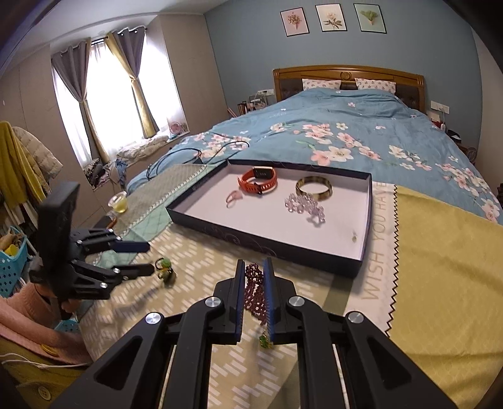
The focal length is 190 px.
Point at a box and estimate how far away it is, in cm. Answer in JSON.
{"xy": [257, 222], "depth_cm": 27.7}
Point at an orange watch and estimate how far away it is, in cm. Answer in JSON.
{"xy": [266, 173], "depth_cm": 35.6}
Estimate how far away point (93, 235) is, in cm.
20.5
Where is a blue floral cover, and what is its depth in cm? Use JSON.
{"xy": [367, 131], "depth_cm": 76.5}
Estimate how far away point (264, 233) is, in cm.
25.7
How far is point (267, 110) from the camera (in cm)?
149.6
